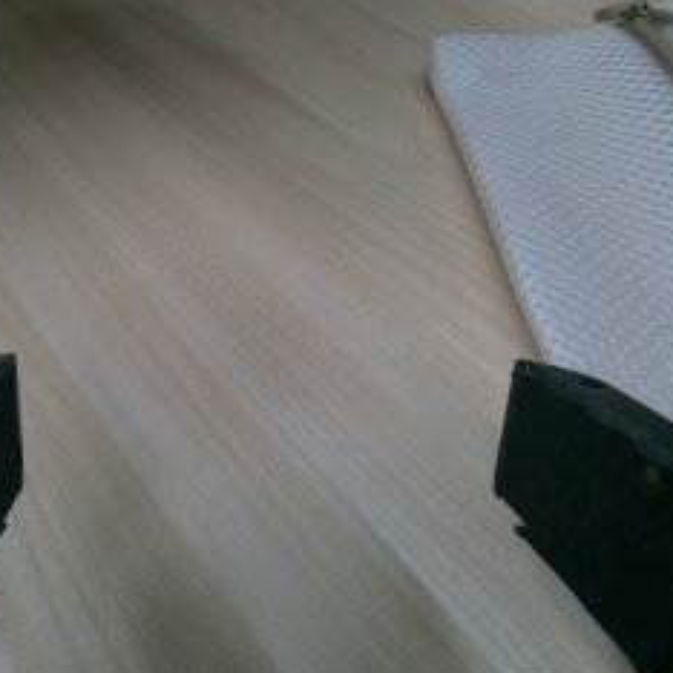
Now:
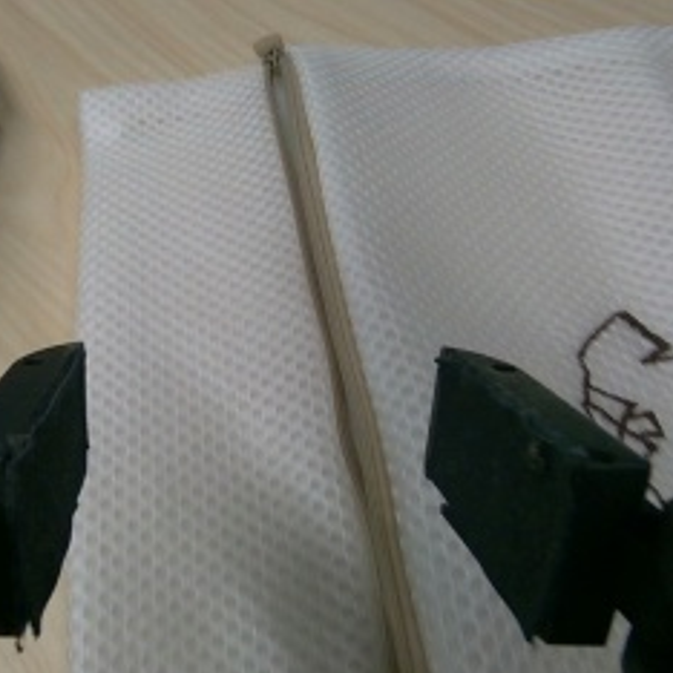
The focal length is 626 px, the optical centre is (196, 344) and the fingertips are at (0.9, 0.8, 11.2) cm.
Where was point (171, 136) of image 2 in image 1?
[537, 82]
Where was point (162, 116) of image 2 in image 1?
[520, 65]
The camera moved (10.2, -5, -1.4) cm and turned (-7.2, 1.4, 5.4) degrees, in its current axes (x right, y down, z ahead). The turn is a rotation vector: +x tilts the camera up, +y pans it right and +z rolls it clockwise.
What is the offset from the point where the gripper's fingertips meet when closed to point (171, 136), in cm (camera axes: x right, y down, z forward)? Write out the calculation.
Match in image 1: (537, 82)
Lens distortion: small
With the camera's turn undone = (537, 82) rotated by (7.2, -1.4, -5.4) degrees = (508, -45)
Parallax in x = 508 - 171 = 337 px
Pixels from centre = 508 - 196 = 312 px
Depth = (focal length * move right - pixels from centre * move ahead) / parallax = (626 * 10.2 - 312 * (-1.4)) / 337 = (6385.2 - (-436.8)) / 337 = 6822 / 337 = 20.2 cm
Right of the camera = (x - centre x) * depth / focal length = (171 - 196) * 20.2 / 626 = -0.8 cm
Down from the camera = (y - centre y) * depth / focal length = (136 - 344) * 20.2 / 626 = -6.7 cm
From the fingertips = (right, down, depth) - fingertips = (-0.8, -6.7, 20.2) - (0.9, 0.8, 11.2) = (-1.7, -7.5, 9.0) cm
Is that point where the fingertips would close? no
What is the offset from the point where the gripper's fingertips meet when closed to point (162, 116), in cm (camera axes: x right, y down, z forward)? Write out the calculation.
Match in image 1: (520, 65)
Lens distortion: small
With the camera's turn undone = (520, 65) rotated by (7.2, -1.4, -5.4) degrees = (490, -62)
Parallax in x = 490 - 162 = 328 px
Pixels from centre = 490 - 196 = 294 px
Depth = (focal length * move right - pixels from centre * move ahead) / parallax = (626 * 10.2 - 294 * (-1.4)) / 328 = (6385.2 - (-411.6)) / 328 = 6796.8 / 328 = 20.7 cm
Right of the camera = (x - centre x) * depth / focal length = (162 - 196) * 20.7 / 626 = -1.1 cm
Down from the camera = (y - centre y) * depth / focal length = (116 - 344) * 20.7 / 626 = -7.5 cm
From the fingertips = (right, down, depth) - fingertips = (-1.1, -7.5, 20.7) - (0.9, 0.8, 11.2) = (-2.0, -8.3, 9.5) cm
Is that point where the fingertips would close? no
